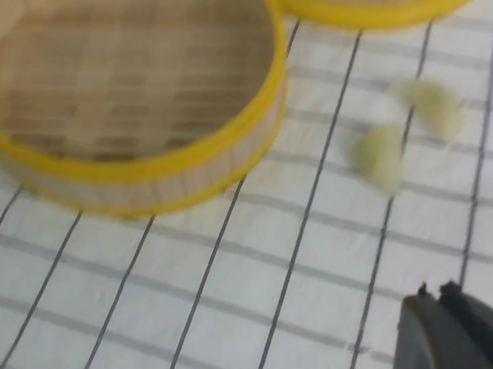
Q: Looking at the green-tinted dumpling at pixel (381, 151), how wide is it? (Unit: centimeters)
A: Around 3.4 cm
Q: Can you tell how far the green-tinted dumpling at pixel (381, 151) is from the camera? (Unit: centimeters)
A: Around 40.4 cm
